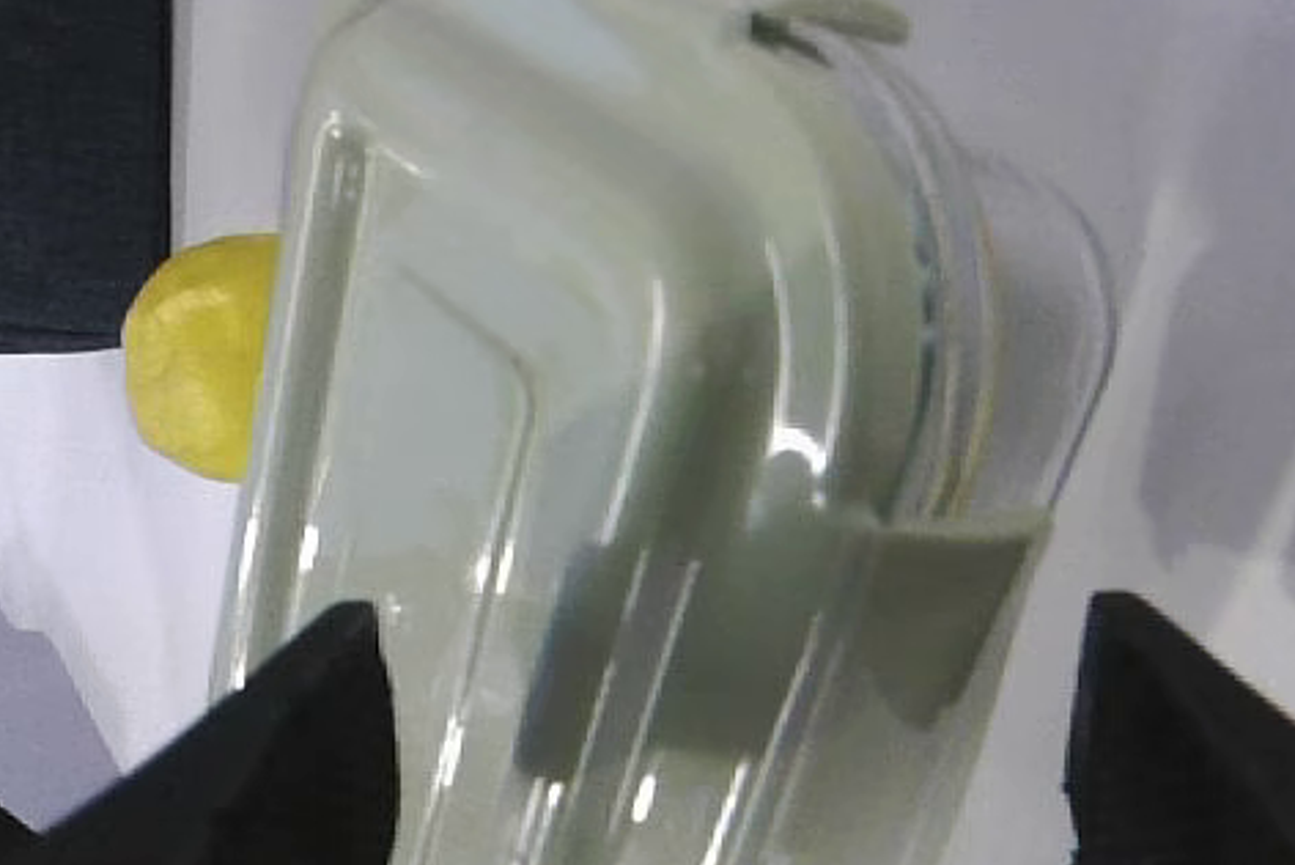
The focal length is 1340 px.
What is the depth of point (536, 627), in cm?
12.7
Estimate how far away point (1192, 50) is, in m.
0.145
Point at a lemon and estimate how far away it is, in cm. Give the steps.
Pixel: (196, 319)
Endpoints: (178, 463), (205, 245)
Span in pixels = √((205 - 178)² + (463 - 245)²) = 220 px
True span ≈ 4.1 cm
Distance = focal length × true span / span in pixels = 1340 × 4.1 / 220 = 25.0 cm
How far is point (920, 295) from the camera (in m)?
0.105
